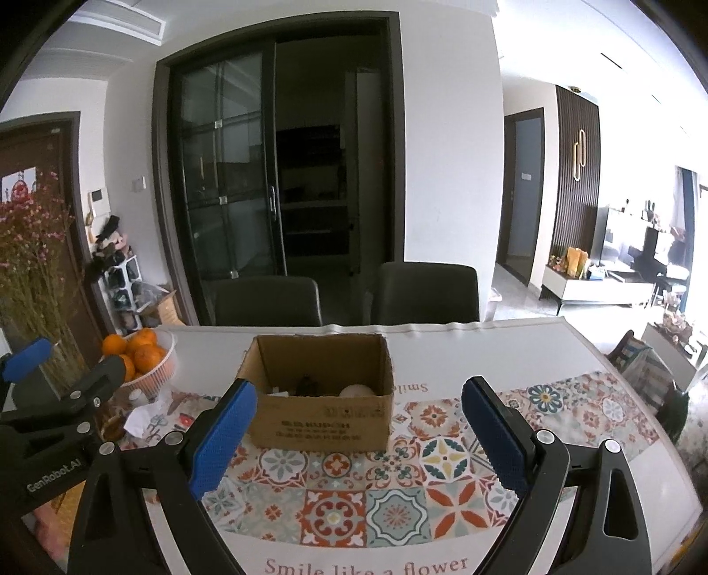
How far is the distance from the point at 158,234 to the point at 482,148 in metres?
2.10

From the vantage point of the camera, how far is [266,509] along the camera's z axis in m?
0.31

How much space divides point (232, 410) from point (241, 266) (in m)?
1.77

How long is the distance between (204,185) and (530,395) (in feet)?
6.26

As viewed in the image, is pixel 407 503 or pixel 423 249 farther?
pixel 423 249

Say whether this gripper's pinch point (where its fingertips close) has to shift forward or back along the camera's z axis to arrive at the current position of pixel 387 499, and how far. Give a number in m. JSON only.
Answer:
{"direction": "forward", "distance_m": 0.206}

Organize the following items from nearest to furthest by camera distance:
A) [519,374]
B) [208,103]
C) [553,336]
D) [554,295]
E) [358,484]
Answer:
[358,484] → [519,374] → [553,336] → [208,103] → [554,295]

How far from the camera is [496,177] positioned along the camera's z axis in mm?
1314

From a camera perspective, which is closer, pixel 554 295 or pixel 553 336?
pixel 553 336

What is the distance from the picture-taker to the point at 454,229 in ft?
4.82

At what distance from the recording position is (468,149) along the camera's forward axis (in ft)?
4.09

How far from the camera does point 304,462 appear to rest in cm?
39.8

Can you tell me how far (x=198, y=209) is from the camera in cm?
149.0

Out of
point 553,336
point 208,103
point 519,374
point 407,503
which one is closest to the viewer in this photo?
point 407,503

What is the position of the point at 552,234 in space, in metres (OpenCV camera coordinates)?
(1.973, -0.716, 2.196)

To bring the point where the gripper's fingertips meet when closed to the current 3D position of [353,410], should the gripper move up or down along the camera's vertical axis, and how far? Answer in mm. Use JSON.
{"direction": "down", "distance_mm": 109}

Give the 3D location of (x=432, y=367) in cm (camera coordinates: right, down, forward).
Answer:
(17.4, 14.7, 61.2)

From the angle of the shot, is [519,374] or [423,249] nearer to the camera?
[519,374]

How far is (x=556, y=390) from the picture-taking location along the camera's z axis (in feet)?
1.62

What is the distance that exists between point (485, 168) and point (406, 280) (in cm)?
95.8

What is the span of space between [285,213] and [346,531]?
10.922ft

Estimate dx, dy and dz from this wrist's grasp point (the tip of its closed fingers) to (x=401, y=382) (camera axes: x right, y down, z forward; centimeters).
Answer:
(9.4, 13.3, 44.4)

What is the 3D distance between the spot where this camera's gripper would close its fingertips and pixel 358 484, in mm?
339

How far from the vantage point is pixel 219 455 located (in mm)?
76

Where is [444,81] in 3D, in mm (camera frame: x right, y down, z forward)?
(475, -1218, 1061)

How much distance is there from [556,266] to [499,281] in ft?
2.64

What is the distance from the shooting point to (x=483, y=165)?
1.28 meters
